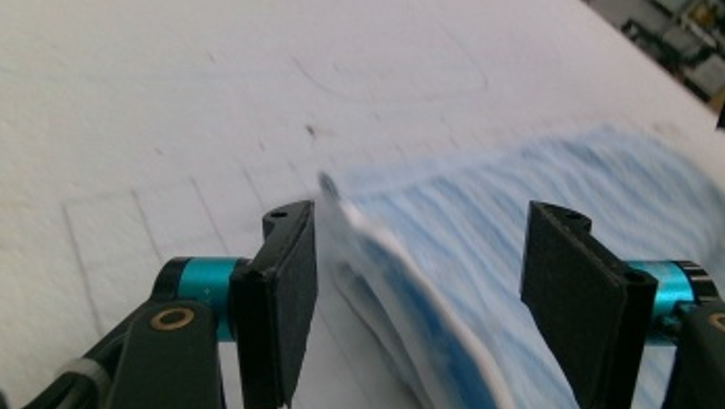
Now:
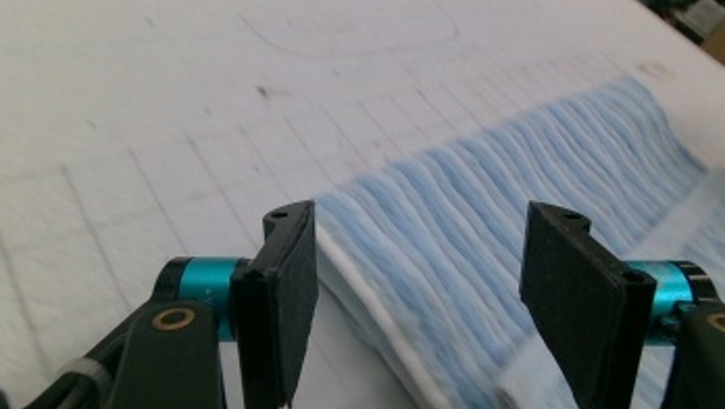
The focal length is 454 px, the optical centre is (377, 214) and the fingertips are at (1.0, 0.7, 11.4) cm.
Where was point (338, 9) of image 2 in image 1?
[380, 55]
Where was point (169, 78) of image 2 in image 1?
[228, 112]
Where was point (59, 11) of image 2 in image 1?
[133, 43]
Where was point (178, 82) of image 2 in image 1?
[236, 117]
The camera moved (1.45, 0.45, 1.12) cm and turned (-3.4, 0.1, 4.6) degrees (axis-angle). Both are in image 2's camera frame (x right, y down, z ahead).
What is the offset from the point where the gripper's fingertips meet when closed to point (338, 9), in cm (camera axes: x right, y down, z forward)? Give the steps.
Match in image 1: (380, 55)
Lens distortion: small
Corrected for the turn = (380, 55) rotated by (3.4, -0.1, -4.6) degrees = (365, 24)
Parallax in x = 365 - 338 = 27 px
Pixels from centre = 365 - 377 = -12 px
Depth = (focal length · move right - pixels from centre · move ahead) / parallax = (454 · 1.45 - (-12) · 1.12) / 27 = (658.3 - (-13.44)) / 27 = 671.74 / 27 = 24.9 cm
Right of the camera = (x - centre x) · depth / focal length = (338 - 377) · 24.9 / 454 = -2.1 cm
Down from the camera = (y - centre y) · depth / focal length = (9 - 214) · 24.9 / 454 = -11.2 cm
From the fingertips = (right, down, depth) - fingertips = (-2.1, -11.2, 24.9) - (1.0, 0.7, 11.4) = (-3.1, -11.9, 13.5) cm
Is that point where the fingertips would close? no
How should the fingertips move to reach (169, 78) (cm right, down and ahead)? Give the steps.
Match in image 1: (228, 112)
Lens distortion: small
Corrected for the turn = (228, 112) rotated by (3.4, -0.1, -4.6) degrees = (216, 96)
Parallax in x = 216 - 169 = 47 px
Pixels from centre = 216 - 377 = -161 px
Depth = (focal length · move right - pixels from centre · move ahead) / parallax = (454 · 1.45 - (-161) · 1.12) / 47 = (658.3 - (-180.32)) / 47 = 838.62 / 47 = 17.8 cm
Right of the camera = (x - centre x) · depth / focal length = (169 - 377) · 17.8 / 454 = -8.2 cm
Down from the camera = (y - centre y) · depth / focal length = (78 - 214) · 17.8 / 454 = -5.3 cm
From the fingertips = (right, down, depth) - fingertips = (-8.2, -5.3, 17.8) - (1.0, 0.7, 11.4) = (-9.2, -6.0, 6.4) cm
Is that point where the fingertips would close? no
